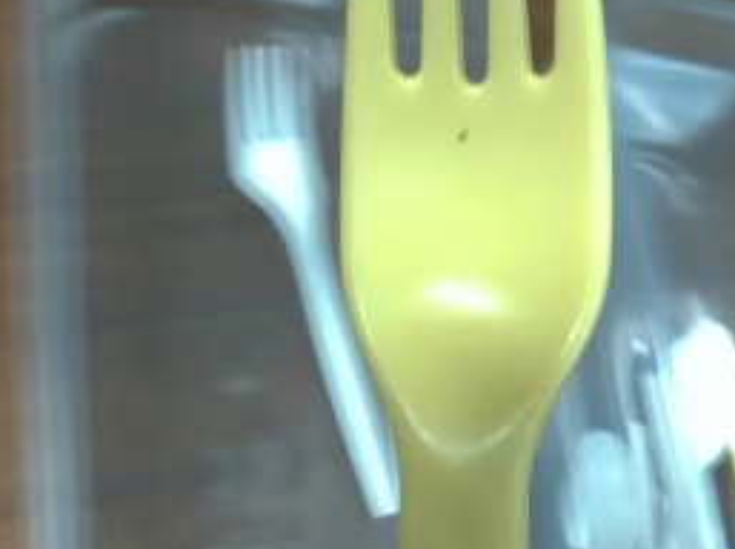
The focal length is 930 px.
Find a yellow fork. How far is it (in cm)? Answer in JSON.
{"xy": [479, 187], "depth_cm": 9.5}
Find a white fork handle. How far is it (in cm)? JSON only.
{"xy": [313, 267], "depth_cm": 33.4}
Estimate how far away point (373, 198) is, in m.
0.095
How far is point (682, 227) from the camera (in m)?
0.425
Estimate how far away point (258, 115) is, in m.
0.342
